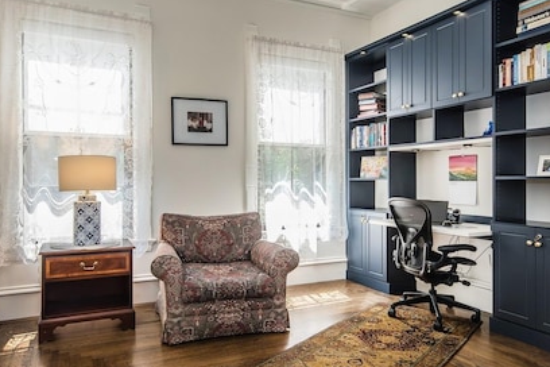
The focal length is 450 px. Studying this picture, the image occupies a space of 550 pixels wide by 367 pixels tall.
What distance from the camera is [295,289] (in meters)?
4.53

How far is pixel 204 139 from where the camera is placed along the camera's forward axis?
4.16 m

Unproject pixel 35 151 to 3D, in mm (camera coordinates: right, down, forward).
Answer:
(-1885, -252, 3470)

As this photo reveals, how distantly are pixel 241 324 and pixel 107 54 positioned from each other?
2.45m

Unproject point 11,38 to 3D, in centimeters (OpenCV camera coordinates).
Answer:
(-203, -112, 337)

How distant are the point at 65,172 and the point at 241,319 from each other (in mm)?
1621

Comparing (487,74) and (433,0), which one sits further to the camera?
(433,0)

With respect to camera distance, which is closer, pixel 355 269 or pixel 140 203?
pixel 140 203

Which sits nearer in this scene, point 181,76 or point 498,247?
point 498,247

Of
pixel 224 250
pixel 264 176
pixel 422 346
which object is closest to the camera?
pixel 422 346

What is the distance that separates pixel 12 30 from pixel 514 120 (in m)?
3.90

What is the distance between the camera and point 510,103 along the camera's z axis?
3.38 m

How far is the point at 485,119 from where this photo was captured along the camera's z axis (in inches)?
150

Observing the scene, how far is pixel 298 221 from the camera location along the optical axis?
15.0 feet

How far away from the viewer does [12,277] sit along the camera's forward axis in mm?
3522

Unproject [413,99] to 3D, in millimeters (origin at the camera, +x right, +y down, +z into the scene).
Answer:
(1264, -776, 4105)

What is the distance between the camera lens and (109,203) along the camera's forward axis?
12.3 feet

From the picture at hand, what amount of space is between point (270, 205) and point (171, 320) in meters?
1.70

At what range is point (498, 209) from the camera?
3.35 metres

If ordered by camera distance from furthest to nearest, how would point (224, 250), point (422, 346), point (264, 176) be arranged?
point (264, 176)
point (224, 250)
point (422, 346)

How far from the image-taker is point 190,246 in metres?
3.64

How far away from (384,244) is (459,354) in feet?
5.02

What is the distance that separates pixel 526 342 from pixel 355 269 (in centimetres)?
192
